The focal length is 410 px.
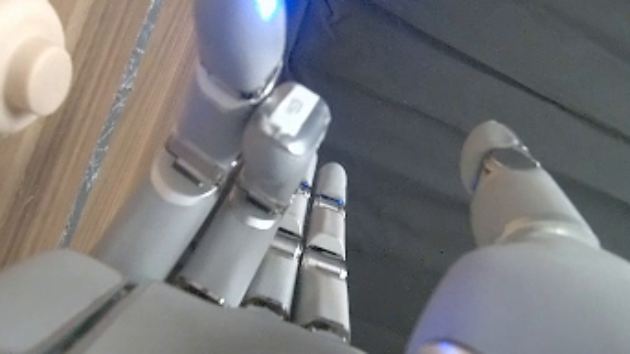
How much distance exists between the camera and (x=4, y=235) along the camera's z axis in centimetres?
19.3

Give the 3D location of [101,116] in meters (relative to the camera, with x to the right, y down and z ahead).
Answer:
(-0.133, -0.034, 0.250)

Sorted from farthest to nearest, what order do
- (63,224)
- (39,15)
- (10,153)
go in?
(63,224)
(10,153)
(39,15)

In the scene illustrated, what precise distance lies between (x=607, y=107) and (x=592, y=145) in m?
0.05

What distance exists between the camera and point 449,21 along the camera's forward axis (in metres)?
0.59

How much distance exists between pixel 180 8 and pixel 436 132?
39.3cm

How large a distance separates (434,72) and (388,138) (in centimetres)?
10.5

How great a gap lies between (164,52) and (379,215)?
1.215 feet

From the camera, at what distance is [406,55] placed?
584mm

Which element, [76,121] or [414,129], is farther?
[414,129]

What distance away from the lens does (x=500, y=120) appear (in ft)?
1.98

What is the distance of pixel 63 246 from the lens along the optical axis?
264mm

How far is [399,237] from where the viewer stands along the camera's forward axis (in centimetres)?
59.3

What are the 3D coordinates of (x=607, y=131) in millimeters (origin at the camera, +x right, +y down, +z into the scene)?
(423, -59, 624)

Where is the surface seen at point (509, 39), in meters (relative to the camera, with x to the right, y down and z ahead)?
(0.270, -0.175, 0.601)

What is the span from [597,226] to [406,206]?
29.3cm

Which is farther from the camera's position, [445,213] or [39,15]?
[445,213]

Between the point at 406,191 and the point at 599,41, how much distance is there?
1.105ft

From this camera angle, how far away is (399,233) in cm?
59.3

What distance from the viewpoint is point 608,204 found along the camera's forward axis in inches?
24.76

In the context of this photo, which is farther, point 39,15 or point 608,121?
point 608,121

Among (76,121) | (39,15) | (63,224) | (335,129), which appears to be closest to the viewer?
(39,15)

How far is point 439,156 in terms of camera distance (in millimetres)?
595
